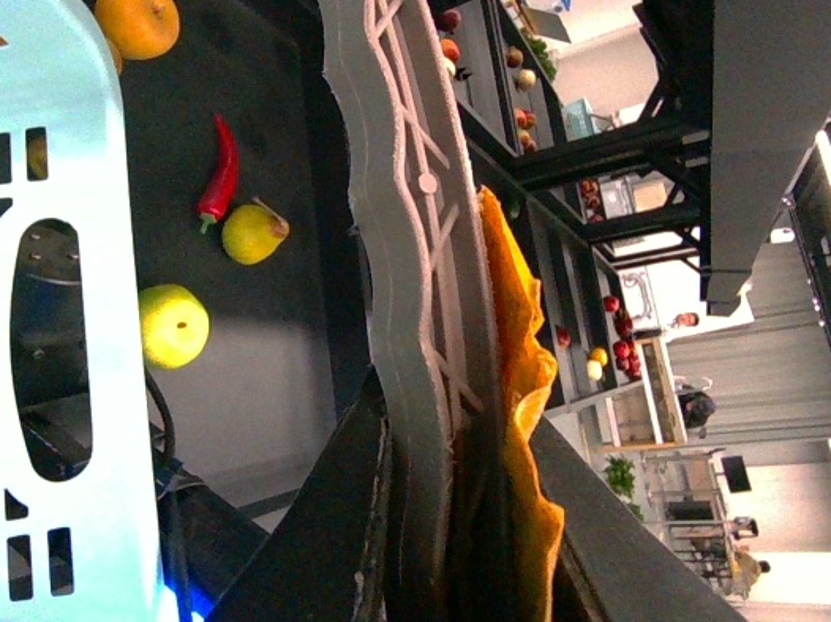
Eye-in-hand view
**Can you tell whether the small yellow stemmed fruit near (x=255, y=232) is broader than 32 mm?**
Yes

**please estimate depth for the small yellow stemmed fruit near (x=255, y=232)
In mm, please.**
~731 mm

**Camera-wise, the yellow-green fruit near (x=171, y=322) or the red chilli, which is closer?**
The yellow-green fruit

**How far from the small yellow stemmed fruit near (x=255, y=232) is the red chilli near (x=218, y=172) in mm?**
~88 mm

